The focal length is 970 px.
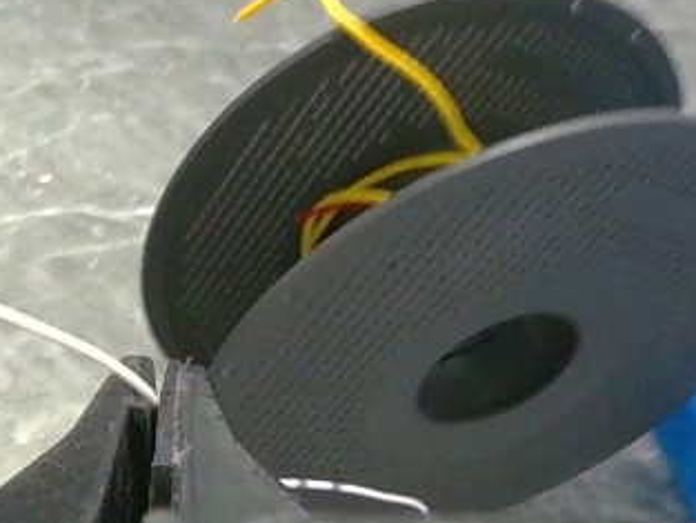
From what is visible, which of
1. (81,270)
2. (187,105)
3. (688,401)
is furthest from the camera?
(187,105)

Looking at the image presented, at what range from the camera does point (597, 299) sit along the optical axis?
29.7 centimetres

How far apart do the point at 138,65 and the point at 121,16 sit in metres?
0.054

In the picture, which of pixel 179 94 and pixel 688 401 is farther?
pixel 179 94

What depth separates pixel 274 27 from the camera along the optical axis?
608 mm

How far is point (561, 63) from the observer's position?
0.313m

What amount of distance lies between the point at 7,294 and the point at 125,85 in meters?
0.171

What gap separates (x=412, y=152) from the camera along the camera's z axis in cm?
31.5

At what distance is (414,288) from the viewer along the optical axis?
0.258 meters

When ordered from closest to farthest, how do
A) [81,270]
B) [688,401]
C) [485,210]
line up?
[485,210] < [688,401] < [81,270]

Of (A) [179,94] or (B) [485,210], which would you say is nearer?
(B) [485,210]

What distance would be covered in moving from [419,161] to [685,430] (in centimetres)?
15.5

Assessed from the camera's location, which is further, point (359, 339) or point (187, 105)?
point (187, 105)

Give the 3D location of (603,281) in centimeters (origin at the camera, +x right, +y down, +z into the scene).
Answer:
(7.2, 0.6, 29.1)

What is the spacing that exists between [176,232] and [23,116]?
264 mm

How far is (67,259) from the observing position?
1.482ft

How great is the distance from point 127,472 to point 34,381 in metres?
0.324

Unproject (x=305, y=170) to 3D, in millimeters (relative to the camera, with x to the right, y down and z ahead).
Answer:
(-14, -29, 304)

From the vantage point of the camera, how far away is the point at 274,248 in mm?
321

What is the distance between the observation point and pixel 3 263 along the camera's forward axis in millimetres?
443

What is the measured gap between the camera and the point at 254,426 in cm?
27.7

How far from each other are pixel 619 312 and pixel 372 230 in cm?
10.8

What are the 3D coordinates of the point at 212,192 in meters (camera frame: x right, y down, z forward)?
(-0.042, -0.021, 0.293)
